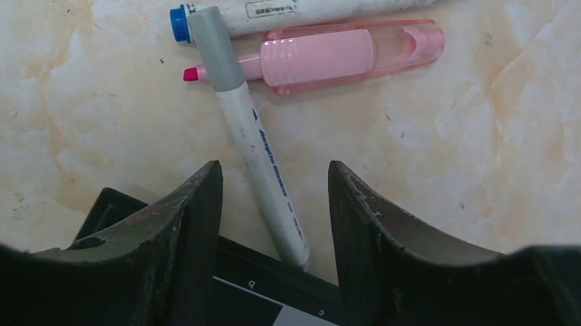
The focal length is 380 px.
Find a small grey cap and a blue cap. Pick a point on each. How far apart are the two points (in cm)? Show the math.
Small grey cap: at (209, 30), depth ~ 13.9 cm
Blue cap: at (177, 14), depth ~ 14.6 cm
Difference across the image ~ 1.6 cm
Depth difference = 14.6 - 13.9 = 0.7 cm
Total distance = sqrt(difference across the image**2 + depth difference**2) = sqrt(1.6**2 + 0.7**2) = 1.7 cm
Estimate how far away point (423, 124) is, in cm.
18.9
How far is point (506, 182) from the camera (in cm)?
20.6
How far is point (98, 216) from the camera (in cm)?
14.0
